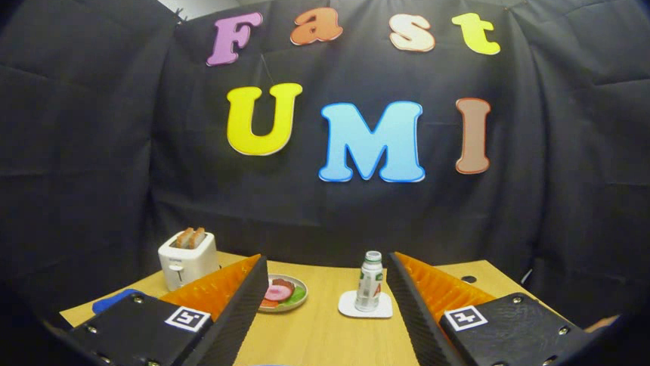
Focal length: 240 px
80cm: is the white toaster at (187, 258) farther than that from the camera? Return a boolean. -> False
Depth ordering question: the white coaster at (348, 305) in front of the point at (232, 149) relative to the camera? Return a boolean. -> True
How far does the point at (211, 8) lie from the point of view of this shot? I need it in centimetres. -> It's roughly 110.8cm from the lens.
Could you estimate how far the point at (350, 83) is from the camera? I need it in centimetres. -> It's about 73.0cm away.
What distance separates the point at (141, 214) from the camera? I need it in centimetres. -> I'd say 81.2cm.
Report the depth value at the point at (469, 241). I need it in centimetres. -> I'd estimate 72.3cm.
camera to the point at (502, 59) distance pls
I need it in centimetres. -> I'd say 61.2cm.
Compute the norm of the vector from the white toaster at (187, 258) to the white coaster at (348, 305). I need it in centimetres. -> ~41.5cm
